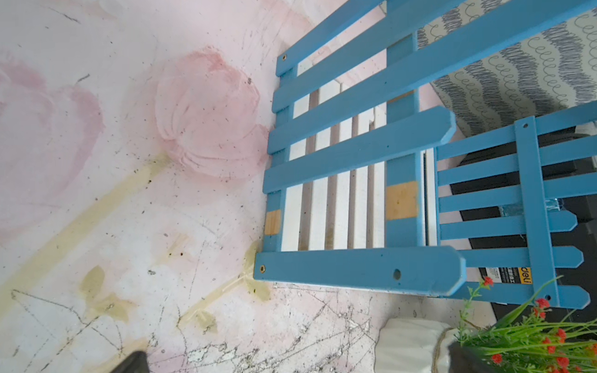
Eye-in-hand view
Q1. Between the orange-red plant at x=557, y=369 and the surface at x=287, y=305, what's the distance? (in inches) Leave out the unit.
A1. 9.0

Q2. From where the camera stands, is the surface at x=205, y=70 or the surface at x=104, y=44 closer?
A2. surface at x=104, y=44

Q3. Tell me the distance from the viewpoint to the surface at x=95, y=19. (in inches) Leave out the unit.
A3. 8.6

